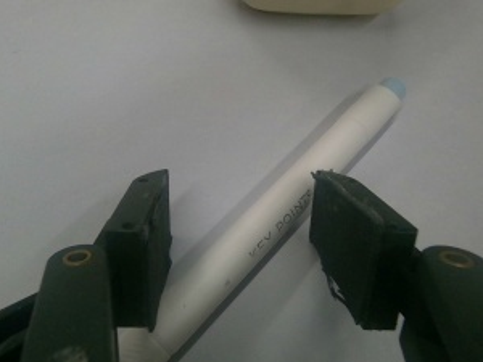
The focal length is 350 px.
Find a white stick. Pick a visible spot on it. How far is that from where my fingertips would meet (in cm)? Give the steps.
Where the fingertips would meet: at (237, 199), depth: about 11.2 cm
White stick: at (200, 290), depth: about 9.3 cm
Forward = object depth - fingertip depth = 9.3 - 11.2 = -1.9 cm
Right of the fingertips: about -1.1 cm
Down from the fingertips: about 2.4 cm
Straight-line distance = sqrt(forward^2 + right^2 + down^2) = sqrt((-1.9)^2 + (-1.1)^2 + 2.4^2) = 3.3 cm
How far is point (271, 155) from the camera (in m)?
0.125
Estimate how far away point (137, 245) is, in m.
0.066
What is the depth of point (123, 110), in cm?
13.2
